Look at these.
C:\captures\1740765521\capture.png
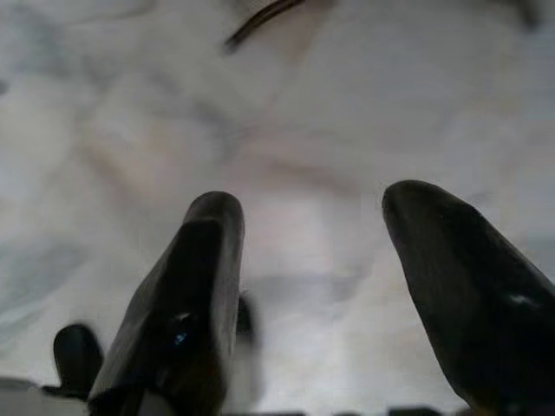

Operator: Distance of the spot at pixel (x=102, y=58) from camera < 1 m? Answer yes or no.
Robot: Yes
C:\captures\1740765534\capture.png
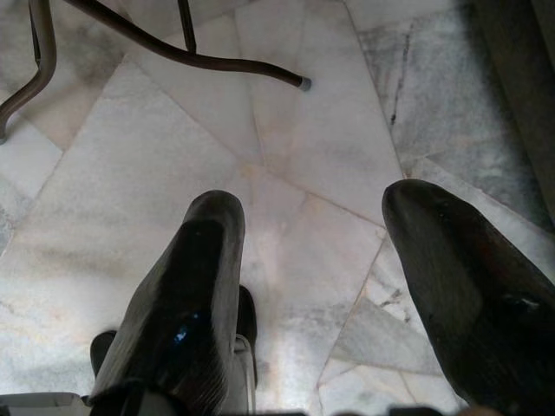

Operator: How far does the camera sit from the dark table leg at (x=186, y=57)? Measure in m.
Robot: 0.569
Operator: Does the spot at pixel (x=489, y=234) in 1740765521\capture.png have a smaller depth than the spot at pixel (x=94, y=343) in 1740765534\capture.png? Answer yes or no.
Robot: Yes
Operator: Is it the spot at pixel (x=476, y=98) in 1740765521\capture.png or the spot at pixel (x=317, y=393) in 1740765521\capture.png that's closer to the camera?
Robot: spot at pixel (x=317, y=393) in 1740765521\capture.png
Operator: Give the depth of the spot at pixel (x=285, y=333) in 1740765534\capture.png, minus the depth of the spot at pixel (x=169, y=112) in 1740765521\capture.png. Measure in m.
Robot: -0.101
